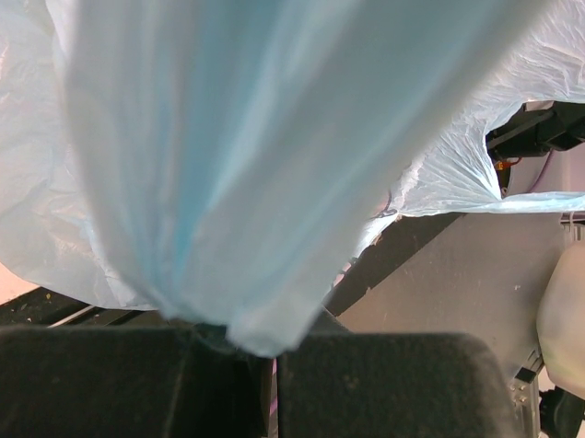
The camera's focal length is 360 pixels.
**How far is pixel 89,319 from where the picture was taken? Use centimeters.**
23.0 cm

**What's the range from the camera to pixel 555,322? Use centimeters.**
66.4 cm

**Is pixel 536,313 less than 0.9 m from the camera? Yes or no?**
yes

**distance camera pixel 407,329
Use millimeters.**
436 mm

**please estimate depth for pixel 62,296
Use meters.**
0.223 m

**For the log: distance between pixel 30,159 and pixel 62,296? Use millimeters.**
84 mm

